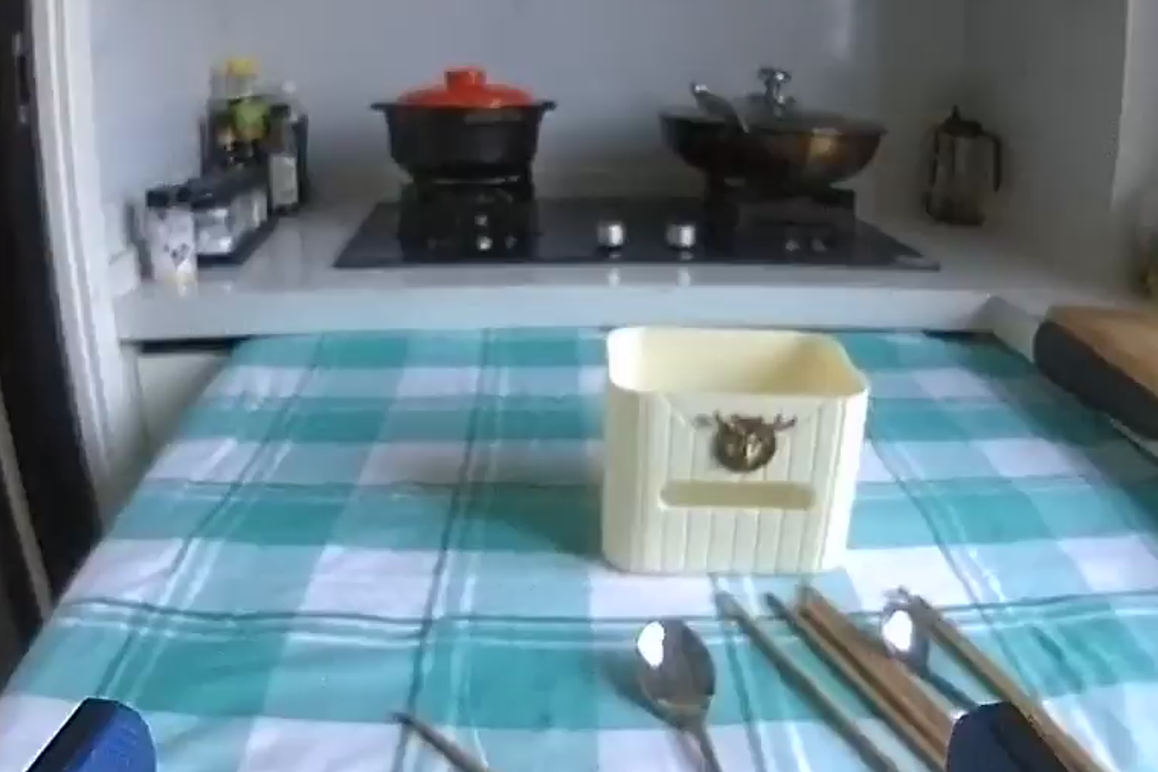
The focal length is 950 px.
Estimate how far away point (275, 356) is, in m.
0.977
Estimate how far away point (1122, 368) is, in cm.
78.3
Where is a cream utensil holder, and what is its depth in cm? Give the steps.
Pixel: (736, 440)
Edges: (605, 449), (860, 454)
Span in the image = sqrt((860 - 605)^2 + (454 - 449)^2) = 255 px
Real span: about 16.0 cm
Distance = focal length * real span / span in the image = 950 * 16.0 / 255 = 59.6 cm
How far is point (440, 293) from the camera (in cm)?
102.2
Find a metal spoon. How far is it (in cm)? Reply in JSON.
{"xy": [676, 673], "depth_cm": 48.8}
